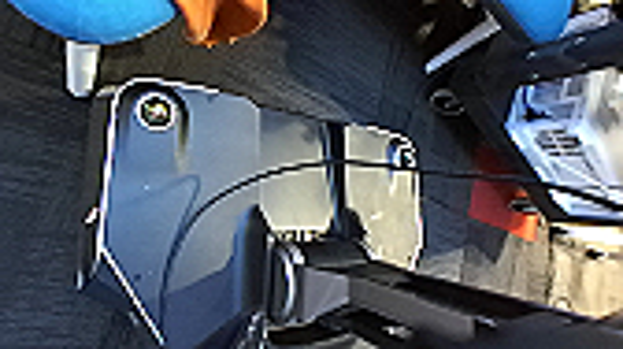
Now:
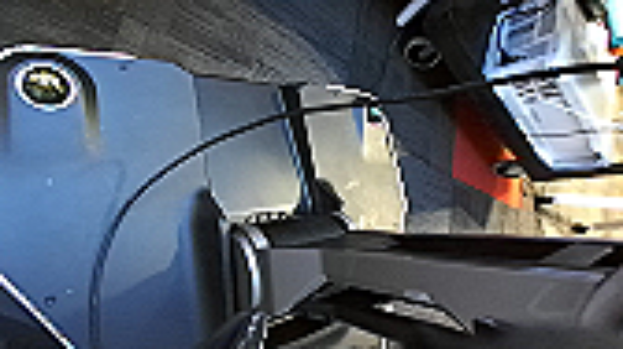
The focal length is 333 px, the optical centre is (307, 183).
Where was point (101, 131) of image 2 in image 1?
[188, 150]
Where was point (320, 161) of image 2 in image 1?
[352, 193]
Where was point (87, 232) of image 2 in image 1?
[168, 229]
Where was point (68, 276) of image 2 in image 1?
[151, 262]
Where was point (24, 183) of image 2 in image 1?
[131, 186]
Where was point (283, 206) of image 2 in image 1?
[316, 225]
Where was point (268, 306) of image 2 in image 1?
[299, 312]
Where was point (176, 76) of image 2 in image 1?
[247, 109]
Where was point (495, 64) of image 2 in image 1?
[525, 119]
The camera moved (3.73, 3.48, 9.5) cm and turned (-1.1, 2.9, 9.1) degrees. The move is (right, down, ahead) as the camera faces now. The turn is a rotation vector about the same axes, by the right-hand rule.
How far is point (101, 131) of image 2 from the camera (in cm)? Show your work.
In image 1: (188, 150)
Lens distortion: small
Without the rotation = (188, 150) rotated by (1.1, -2.9, -9.1) degrees = (164, 164)
Parallax in x = 164 − 101 = 63 px
Pixels from centre = 164 − 307 = -143 px
Depth = (focal length × move right − pixels from centre × move ahead) / parallax = (333 × 3.73 − (-143) × 9.5) / 63 = (1242.09 − (-1358.5)) / 63 = 2600.59 / 63 = 41.3 cm
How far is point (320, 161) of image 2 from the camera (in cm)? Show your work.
In image 1: (352, 193)
Lens distortion: small
Without the rotation = (352, 193) rotated by (1.1, -2.9, -9.1) degrees = (336, 181)
Parallax in y = 181 − 161 = 20 px
Pixels from centre = 181 − 183 = -2 px
Depth = (focal length × move down − pixels from centre × move ahead) / parallax = (333 × 3.48 − (-2) × 9.5) / 20 = (1158.84 − (-19)) / 20 = 1177.84 / 20 = 58.9 cm
